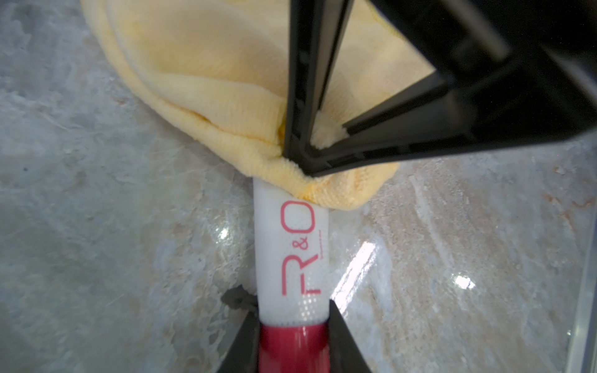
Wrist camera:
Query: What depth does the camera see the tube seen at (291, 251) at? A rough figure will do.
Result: 0.08 metres.
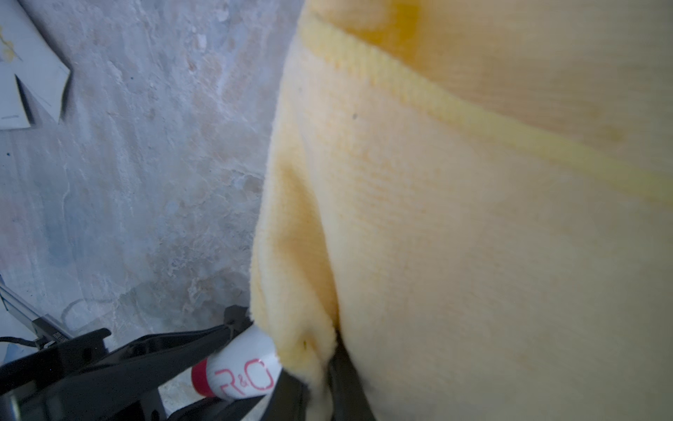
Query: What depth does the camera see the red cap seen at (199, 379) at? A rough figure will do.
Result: 0.13 metres.
